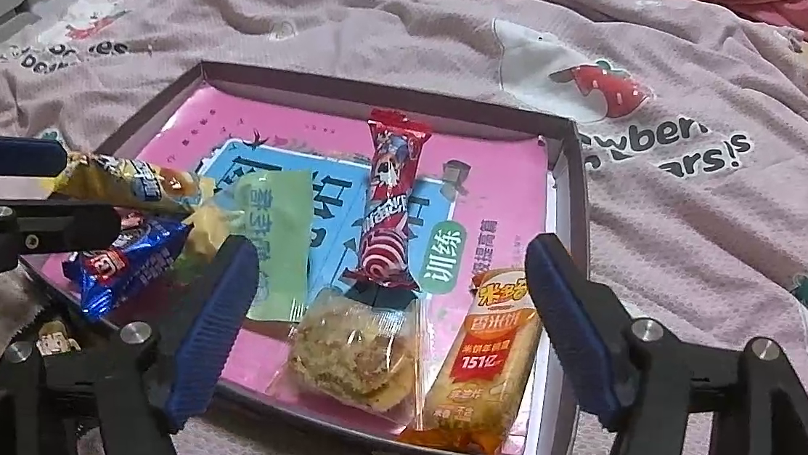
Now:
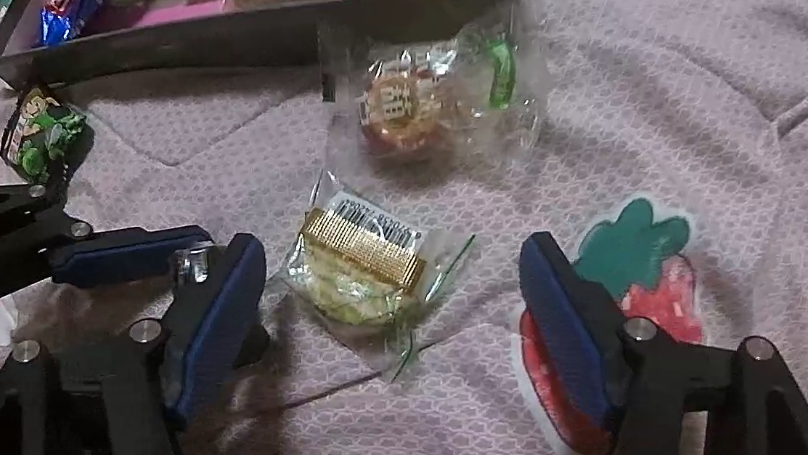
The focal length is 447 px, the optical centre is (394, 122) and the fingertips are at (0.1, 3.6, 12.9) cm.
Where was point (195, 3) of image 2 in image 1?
[246, 331]
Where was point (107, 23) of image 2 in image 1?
[150, 304]
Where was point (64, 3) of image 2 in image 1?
[109, 272]
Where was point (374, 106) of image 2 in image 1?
out of view
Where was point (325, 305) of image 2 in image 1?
out of view
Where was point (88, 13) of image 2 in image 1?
[132, 292]
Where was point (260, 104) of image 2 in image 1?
out of view
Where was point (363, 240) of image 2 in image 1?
out of view
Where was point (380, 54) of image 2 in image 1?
out of view
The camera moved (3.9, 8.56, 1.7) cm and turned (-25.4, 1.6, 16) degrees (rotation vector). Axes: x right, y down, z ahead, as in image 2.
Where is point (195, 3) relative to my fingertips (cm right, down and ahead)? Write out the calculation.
Same point in image 1: (246, 331)
Lens distortion: too large to triangulate
Depth ≈ 20.4 cm
Right of the camera ≈ -10.0 cm
Down from the camera ≈ -6.0 cm
Offset = (right, down, depth) − fingertips = (-10.0, -6.0, 20.4) − (0.1, 3.6, 12.9) = (-10.1, -9.6, 7.5) cm
Between the fingers? no
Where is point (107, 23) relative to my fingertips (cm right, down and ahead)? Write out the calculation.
Same point in image 1: (150, 304)
Lens distortion: too large to triangulate
Depth ≈ 21.1 cm
Right of the camera ≈ -16.3 cm
Down from the camera ≈ -5.6 cm
Offset = (right, down, depth) − fingertips = (-16.3, -5.6, 21.1) − (0.1, 3.6, 12.9) = (-16.4, -9.2, 8.2) cm
Between the fingers? no
